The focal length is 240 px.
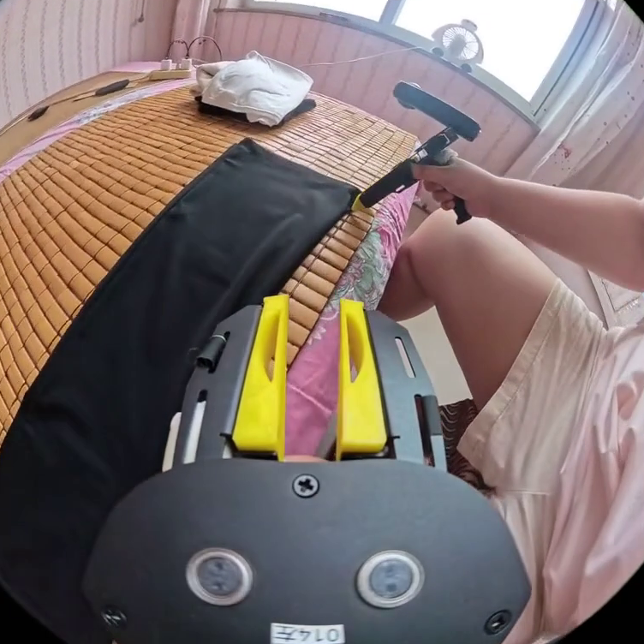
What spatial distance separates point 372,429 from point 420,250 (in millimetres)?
411

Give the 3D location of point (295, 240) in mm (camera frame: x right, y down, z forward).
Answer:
(-35, -110, 313)

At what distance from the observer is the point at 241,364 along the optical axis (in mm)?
83

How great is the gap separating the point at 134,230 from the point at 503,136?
1.681 meters

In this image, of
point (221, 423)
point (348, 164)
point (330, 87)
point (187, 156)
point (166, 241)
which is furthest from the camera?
point (330, 87)

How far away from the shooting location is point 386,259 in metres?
0.383

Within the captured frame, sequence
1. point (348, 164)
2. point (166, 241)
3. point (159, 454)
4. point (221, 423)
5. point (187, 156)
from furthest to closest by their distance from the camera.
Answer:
point (348, 164) > point (187, 156) > point (166, 241) > point (159, 454) > point (221, 423)

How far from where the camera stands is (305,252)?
312mm

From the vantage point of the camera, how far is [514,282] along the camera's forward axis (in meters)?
0.277

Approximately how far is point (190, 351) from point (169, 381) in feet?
0.121

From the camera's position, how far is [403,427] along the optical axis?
0.223 ft

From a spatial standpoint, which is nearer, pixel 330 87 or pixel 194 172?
pixel 194 172

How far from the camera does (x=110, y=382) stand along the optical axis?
18.3 cm

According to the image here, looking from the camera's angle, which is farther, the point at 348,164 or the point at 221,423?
the point at 348,164

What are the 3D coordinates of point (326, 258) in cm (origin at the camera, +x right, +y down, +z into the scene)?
(0.7, -8.7, 32.1)

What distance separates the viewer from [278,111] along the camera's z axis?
42.3 cm

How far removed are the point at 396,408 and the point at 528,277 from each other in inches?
13.44

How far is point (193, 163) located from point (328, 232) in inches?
11.28

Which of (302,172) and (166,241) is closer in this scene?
(166,241)

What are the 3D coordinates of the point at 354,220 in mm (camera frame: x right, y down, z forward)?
(55, -164, 368)

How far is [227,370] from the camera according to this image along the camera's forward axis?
0.081 m

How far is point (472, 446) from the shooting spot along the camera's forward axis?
266 mm

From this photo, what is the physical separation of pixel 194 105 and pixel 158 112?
0.109 meters
